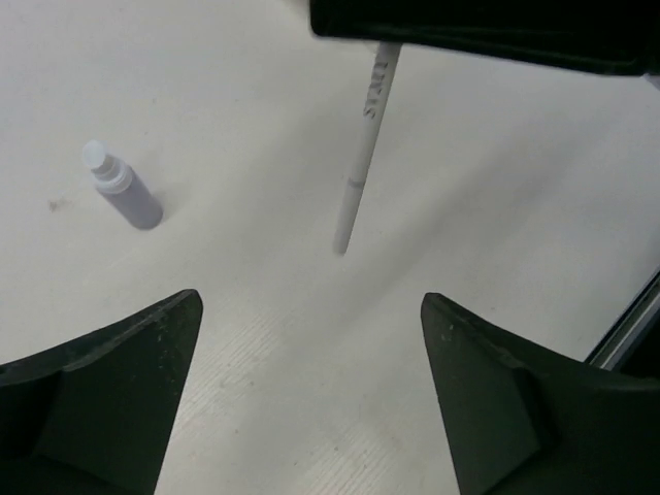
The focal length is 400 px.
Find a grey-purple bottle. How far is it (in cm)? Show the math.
Location: (118, 183)
Edge pixels: (106, 199), (134, 171)
Apparent size = sqrt((134 - 106)**2 + (199 - 171)**2) = 40 px
Actual size ~ 3.0 cm
Distance from the camera = focal length * actual size / apparent size = 400 * 3.0 / 40 = 30.0 cm
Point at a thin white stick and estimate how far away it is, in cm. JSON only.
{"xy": [388, 51], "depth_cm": 12.1}
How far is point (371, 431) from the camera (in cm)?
33.8
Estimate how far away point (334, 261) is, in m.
0.381
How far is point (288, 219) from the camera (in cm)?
39.0
